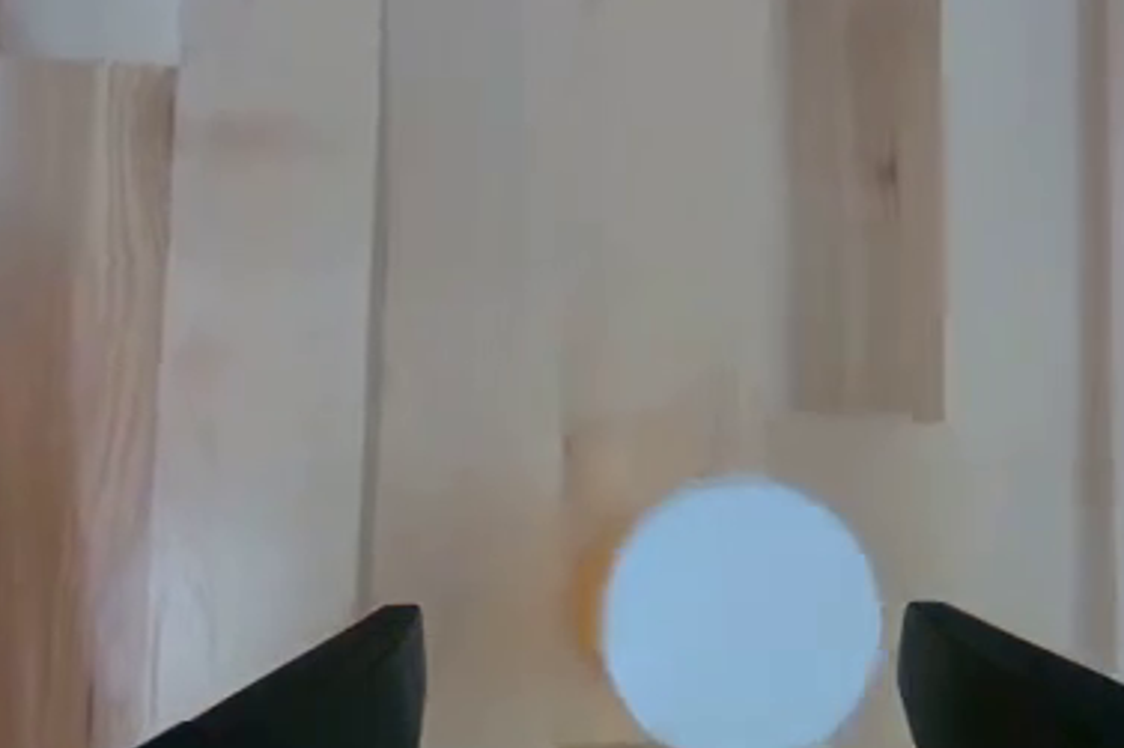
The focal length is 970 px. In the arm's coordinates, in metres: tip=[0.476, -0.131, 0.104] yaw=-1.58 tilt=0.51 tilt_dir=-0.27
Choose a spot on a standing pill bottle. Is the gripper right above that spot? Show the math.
Standing pill bottle: at (737, 618)
Going straight down, the gripper lands at: (615, 639)
Error right in the picture ≈ 0.019 m
Error up in the picture ≈ 0.003 m
Picture right, in the arm's axes = (cos(yaw), sin(yaw)) = (cos(-1.58), sin(-1.58)) = (-0.009, -1.000)
Picture up, in the arm's axes = (-sin(yaw), cos(yaw)) = (1.000, -0.009)
Move = error right × picture right + error up × picture up = 0.019 × (-0.009, -1.000) + 0.003 × (1.000, -0.009) = (0.003, -0.019) m
New position = tip + move = (0.476, -0.131) + (0.003, -0.019) = (0.479, -0.150) m
Distance to move = √(0.003² + (-0.019)²) = 0.019 m
Lined up (within 0.02 m)? 0.019 < 0.02, so yes
